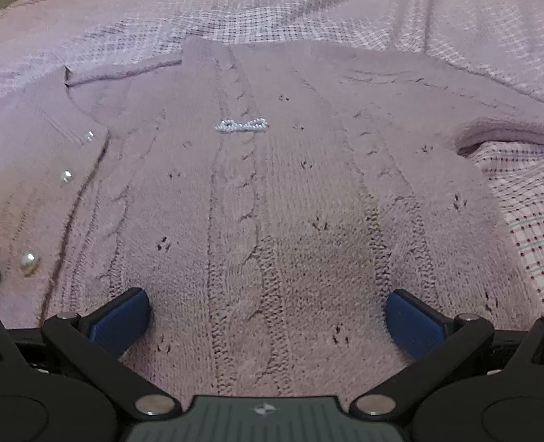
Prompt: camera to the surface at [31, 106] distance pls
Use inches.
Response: 12.0 in

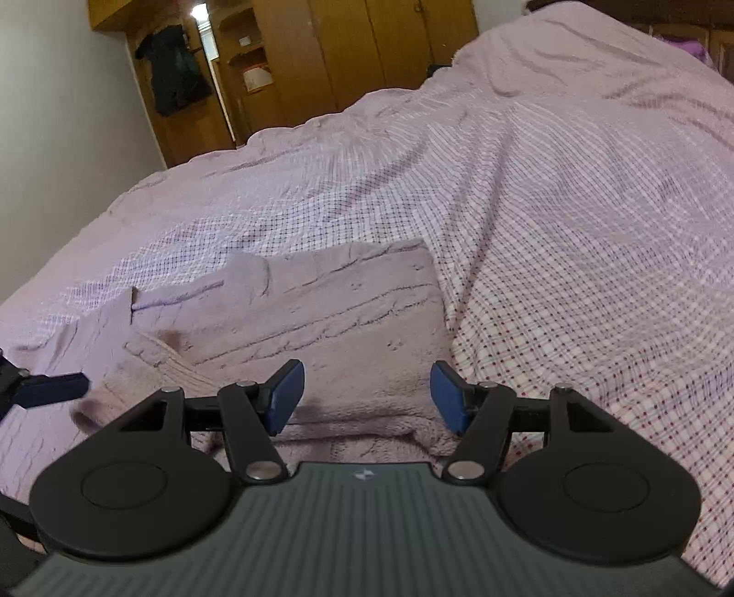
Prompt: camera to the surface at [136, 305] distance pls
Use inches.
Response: 12.9 in

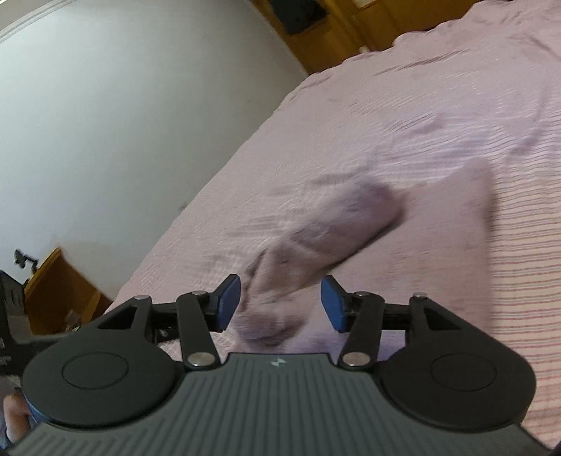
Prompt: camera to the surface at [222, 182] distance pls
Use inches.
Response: 33.6 in

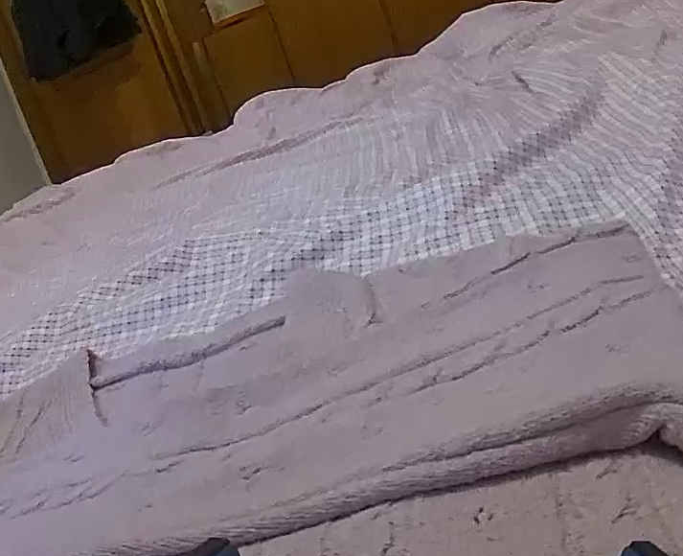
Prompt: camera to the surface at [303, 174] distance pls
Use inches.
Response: 29.9 in

